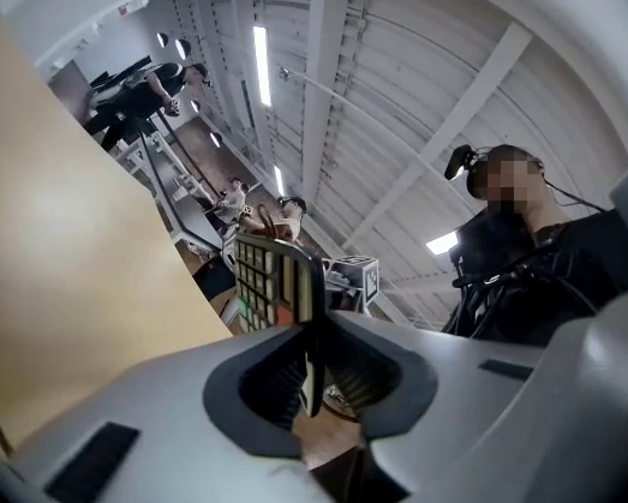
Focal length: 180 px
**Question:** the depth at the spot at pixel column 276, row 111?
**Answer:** About 120.0in

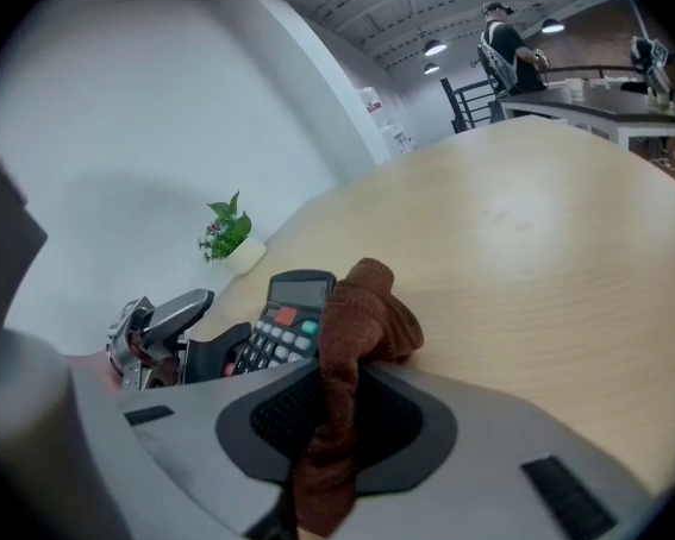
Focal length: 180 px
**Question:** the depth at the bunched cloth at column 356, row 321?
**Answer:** About 3.8in

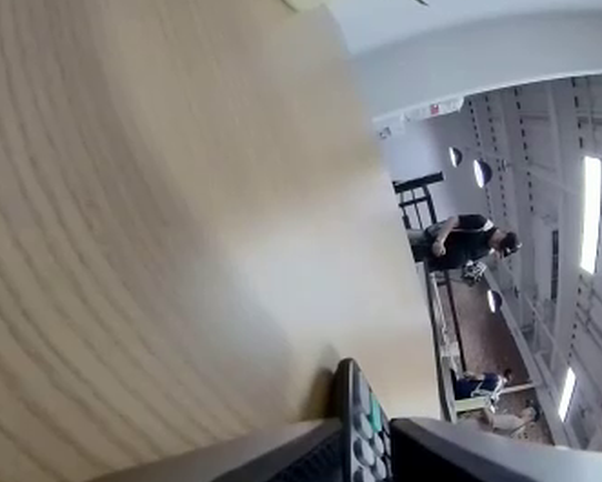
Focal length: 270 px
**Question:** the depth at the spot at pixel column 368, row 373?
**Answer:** About 8.0in

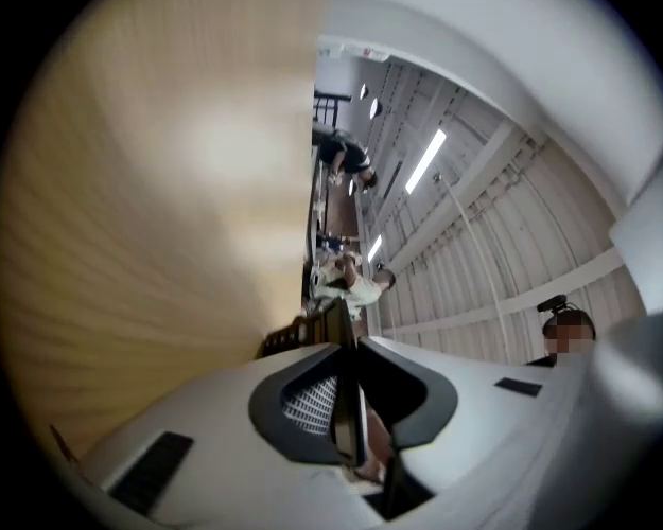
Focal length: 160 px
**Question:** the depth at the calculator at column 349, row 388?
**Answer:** About 3.6in

